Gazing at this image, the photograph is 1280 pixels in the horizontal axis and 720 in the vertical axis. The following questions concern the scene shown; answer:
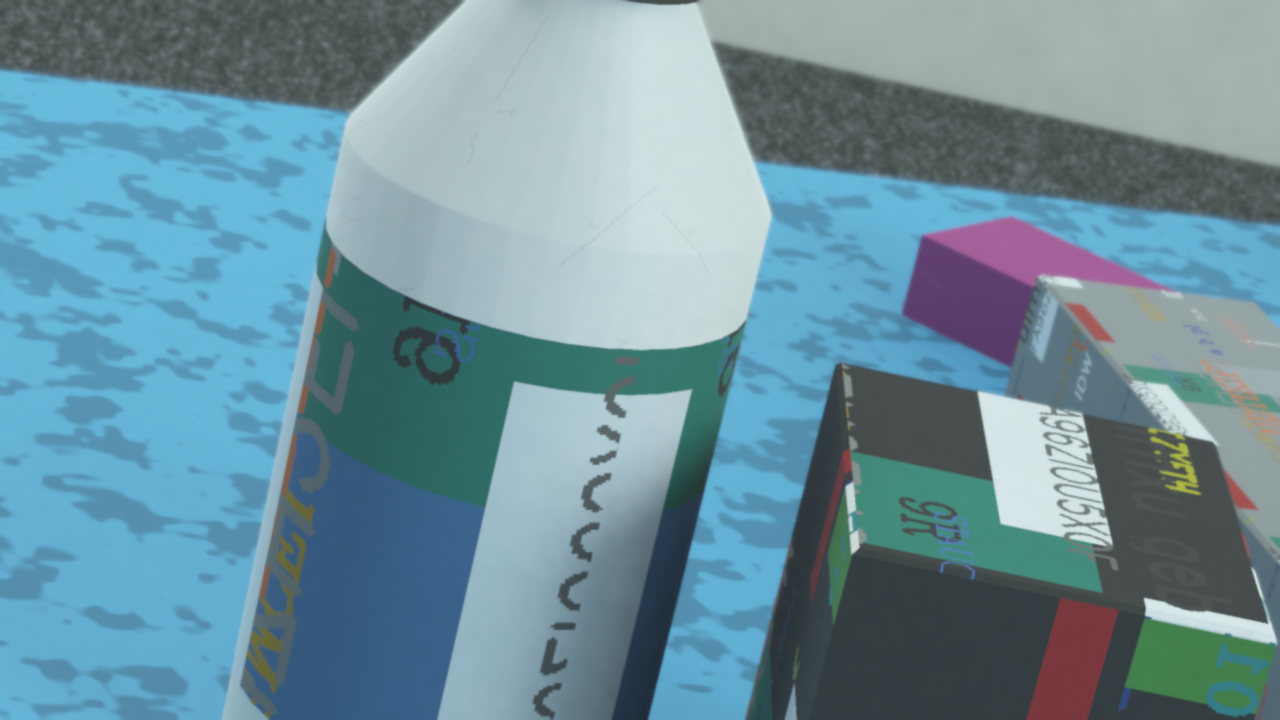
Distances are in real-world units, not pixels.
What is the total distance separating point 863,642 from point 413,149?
90mm

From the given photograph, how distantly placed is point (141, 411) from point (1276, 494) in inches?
7.63

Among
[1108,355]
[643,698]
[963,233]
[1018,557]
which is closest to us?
[1018,557]

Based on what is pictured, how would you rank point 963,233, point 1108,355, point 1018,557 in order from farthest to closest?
point 963,233, point 1108,355, point 1018,557

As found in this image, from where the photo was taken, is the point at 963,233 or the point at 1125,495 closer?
the point at 1125,495

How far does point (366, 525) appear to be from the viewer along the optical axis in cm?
59.0

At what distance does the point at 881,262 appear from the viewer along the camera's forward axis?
904 millimetres

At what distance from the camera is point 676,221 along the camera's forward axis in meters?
0.577

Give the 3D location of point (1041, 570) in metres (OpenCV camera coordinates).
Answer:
(0.052, 0.027, 0.561)

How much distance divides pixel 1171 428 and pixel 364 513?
0.200m

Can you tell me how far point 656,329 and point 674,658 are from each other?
12.6cm

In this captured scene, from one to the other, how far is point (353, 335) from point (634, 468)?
0.042m

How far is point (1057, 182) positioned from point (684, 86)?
114.43 inches

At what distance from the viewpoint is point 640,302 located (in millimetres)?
577

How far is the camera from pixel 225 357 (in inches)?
30.42

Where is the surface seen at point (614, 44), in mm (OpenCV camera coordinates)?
(-3, -42, 576)

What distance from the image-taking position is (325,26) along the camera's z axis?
342.1 cm

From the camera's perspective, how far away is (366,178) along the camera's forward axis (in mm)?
583

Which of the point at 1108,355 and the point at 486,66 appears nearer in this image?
the point at 486,66

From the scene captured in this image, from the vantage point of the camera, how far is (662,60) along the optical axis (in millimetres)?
579

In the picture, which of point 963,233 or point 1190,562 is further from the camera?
point 963,233

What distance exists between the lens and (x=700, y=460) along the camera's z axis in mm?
600

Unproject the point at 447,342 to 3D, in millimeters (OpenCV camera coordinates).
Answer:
(-26, -2, 577)
